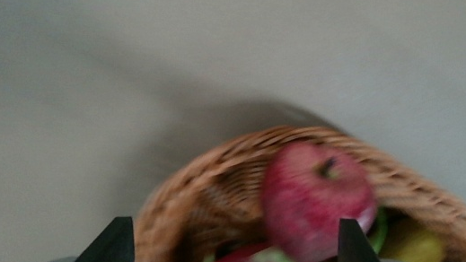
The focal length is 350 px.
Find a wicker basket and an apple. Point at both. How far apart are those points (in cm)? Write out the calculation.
Wicker basket: at (206, 206), depth ≈ 28.3 cm
Apple: at (315, 186), depth ≈ 23.2 cm
Difference in the image plane ≈ 8.5 cm
Depth difference = 28.3 - 23.2 = 5.1 cm
Straight-line distance = √(difference in the image plane² + depth difference²) = √(8.5² + 5.1²) = 9.9 cm
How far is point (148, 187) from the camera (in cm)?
30.6
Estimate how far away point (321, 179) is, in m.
0.235
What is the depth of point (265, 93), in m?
0.301
